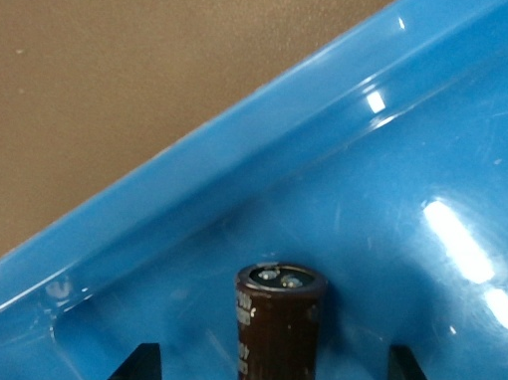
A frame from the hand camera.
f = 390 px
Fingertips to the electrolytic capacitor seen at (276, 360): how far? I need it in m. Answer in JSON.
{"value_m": 0.05}
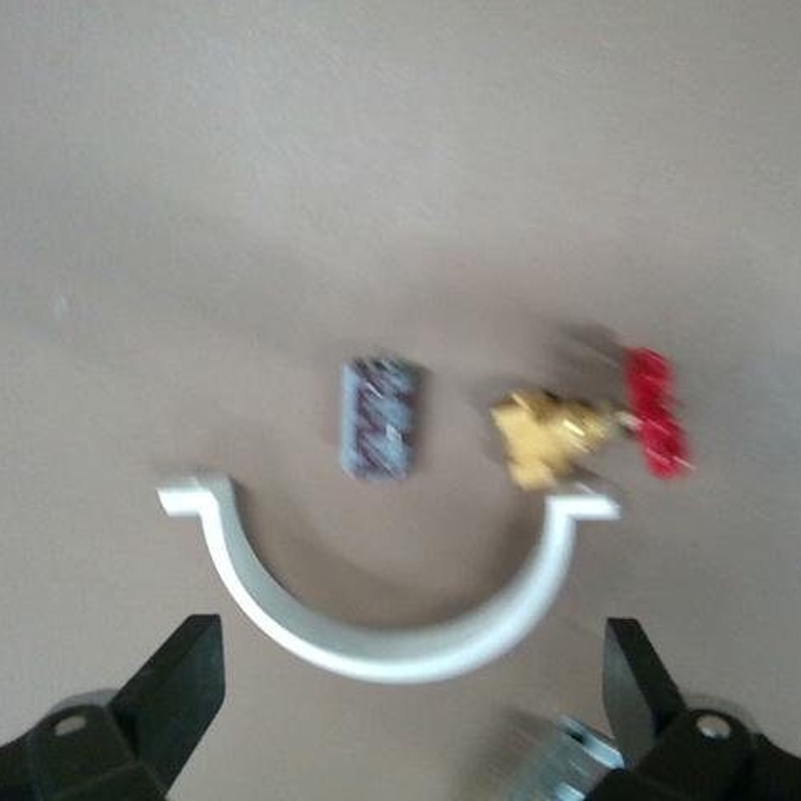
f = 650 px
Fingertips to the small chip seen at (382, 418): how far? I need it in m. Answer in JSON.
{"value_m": 0.12}
